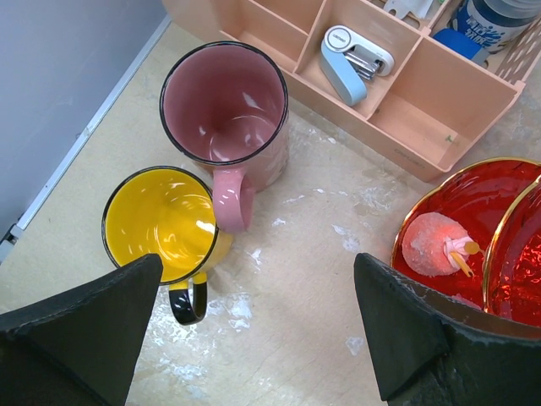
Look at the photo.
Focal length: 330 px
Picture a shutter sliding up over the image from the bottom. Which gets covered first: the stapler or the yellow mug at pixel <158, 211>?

the yellow mug

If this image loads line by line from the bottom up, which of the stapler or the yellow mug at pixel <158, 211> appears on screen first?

the yellow mug

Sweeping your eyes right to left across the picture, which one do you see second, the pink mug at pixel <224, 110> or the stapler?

the pink mug

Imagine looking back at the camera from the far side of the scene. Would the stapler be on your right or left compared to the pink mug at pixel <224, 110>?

left

